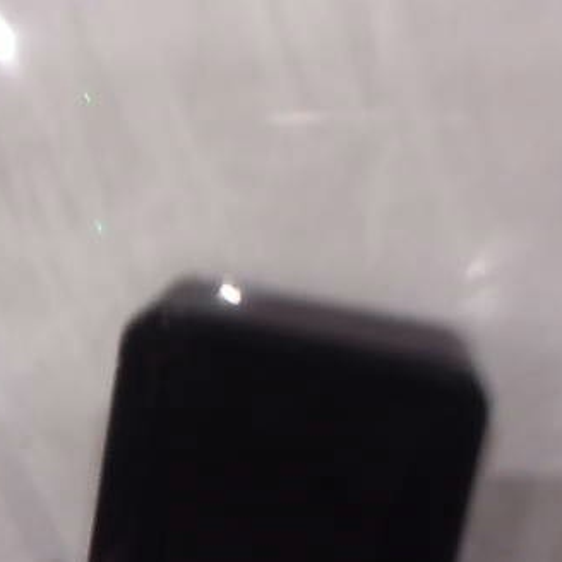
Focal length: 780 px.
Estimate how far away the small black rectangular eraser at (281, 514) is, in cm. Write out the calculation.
Physical span ≈ 6.5 cm
Edges: (98, 487), (460, 541)
Span in the image = √((460 - 98)² + (541 - 487)²) = 366 px
Depth = focal length × physical span / span in the image = 780 × 6.5 / 366 = 13.9 cm
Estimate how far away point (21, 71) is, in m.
0.13
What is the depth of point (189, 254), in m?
0.14
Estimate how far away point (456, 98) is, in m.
0.13
